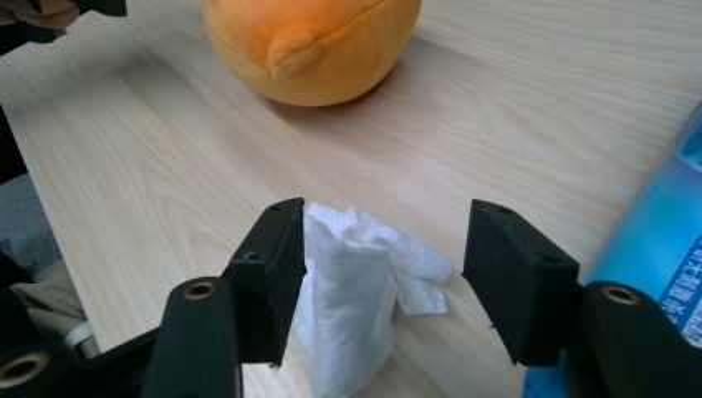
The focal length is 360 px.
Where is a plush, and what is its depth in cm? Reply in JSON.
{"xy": [313, 50], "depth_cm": 18.8}
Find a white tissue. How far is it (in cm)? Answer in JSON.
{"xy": [371, 267], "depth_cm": 12.8}
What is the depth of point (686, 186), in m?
0.11
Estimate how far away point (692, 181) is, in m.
0.11
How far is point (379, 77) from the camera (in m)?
0.23
